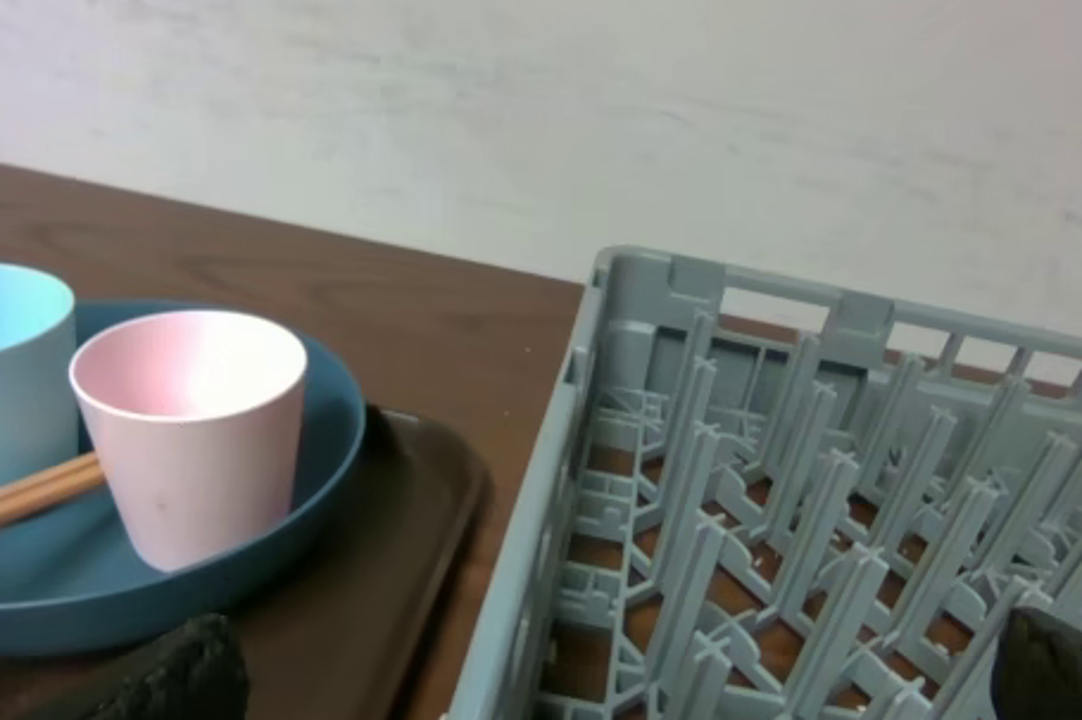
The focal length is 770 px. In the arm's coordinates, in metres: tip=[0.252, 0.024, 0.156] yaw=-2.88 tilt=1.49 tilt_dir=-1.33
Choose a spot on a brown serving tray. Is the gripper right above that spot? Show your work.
Brown serving tray: at (331, 626)
Going straight down, the gripper lands: below the picture
Gap right in the picture ≈ -0.081 m
Gap up in the picture ≈ 0.146 m
Picture right, in the arm's axes = (cos(yaw), sin(yaw)) = (cos(-2.88), sin(-2.88)) = (-0.966, -0.259)
Picture up, in the arm's axes = (-sin(yaw), cos(yaw)) = (0.259, -0.966)
Move = gap right * picture right + gap up * picture up = -0.081 * (-0.966, -0.259) + 0.146 * (0.259, -0.966) = (0.116, -0.120) m
Goal = tip + move = (0.252, 0.024) + (0.116, -0.120) = (0.368, -0.096) m
Distance to move = sqrt(0.116^2 + (-0.120)^2) = 0.167 m
Lined up (within 0.02 m)? 0.167 >= 0.02, so no
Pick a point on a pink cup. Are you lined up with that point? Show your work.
Pink cup: at (189, 374)
Going straight down, the gripper lands: below the picture
Gap right in the picture ≈ -0.153 m
Gap up in the picture ≈ 0.205 m
Picture right, in the arm's axes = (cos(yaw), sin(yaw)) = (cos(-2.88), sin(-2.88)) = (-0.966, -0.259)
Picture up, in the arm's axes = (-sin(yaw), cos(yaw)) = (0.259, -0.966)
Move = gap right * picture right + gap up * picture up = -0.153 * (-0.966, -0.259) + 0.205 * (0.259, -0.966) = (0.201, -0.158) m
Goal = tip + move = (0.252, 0.024) + (0.201, -0.158) = (0.453, -0.134) m
Distance to move = sqrt(0.201^2 + (-0.158)^2) = 0.256 m
Lined up (within 0.02 m)? 0.256 >= 0.02, so no
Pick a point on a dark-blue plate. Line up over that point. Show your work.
Dark-blue plate: at (24, 614)
Going straight down, the gripper lands: below the picture
Gap right in the picture ≈ -0.156 m
Gap up in the picture ≈ 0.100 m
Picture right, in the arm's axes = (cos(yaw), sin(yaw)) = (cos(-2.88), sin(-2.88)) = (-0.966, -0.259)
Picture up, in the arm's axes = (-sin(yaw), cos(yaw)) = (0.259, -0.966)
Move = gap right * picture right + gap up * picture up = -0.156 * (-0.966, -0.259) + 0.100 * (0.259, -0.966) = (0.177, -0.056) m
Goal = tip + move = (0.252, 0.024) + (0.177, -0.056) = (0.429, -0.032) m
Distance to move = sqrt(0.177^2 + (-0.056)^2) = 0.186 m
Lined up to begin with (within 0.02 m)? 0.186 >= 0.02, so no
